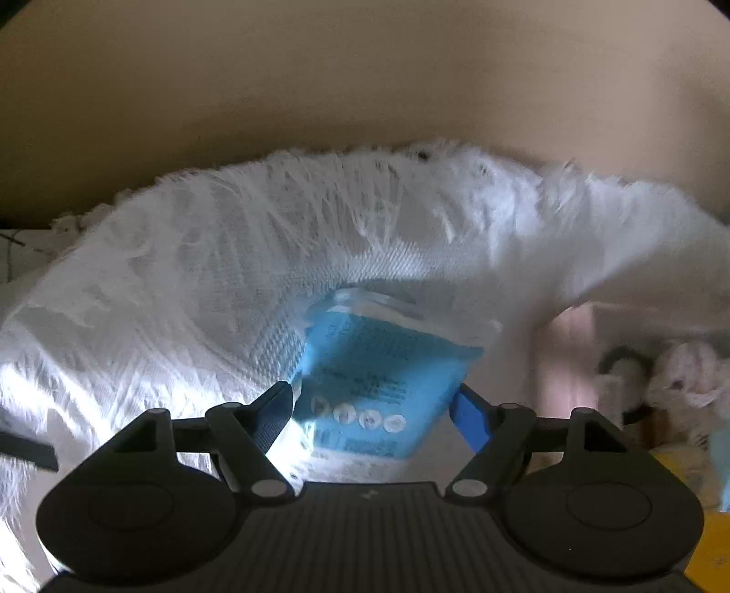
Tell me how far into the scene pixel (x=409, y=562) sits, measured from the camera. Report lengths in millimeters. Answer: Around 39 mm.
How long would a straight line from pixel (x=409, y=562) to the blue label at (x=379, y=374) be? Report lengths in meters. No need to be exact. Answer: 0.07 m
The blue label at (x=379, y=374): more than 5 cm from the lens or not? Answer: yes
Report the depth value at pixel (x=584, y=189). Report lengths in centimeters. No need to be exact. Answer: Roughly 12 cm from the viewpoint.
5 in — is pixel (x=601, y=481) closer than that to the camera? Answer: yes
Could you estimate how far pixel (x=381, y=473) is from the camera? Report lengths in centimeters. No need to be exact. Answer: Somewhere near 12 cm.
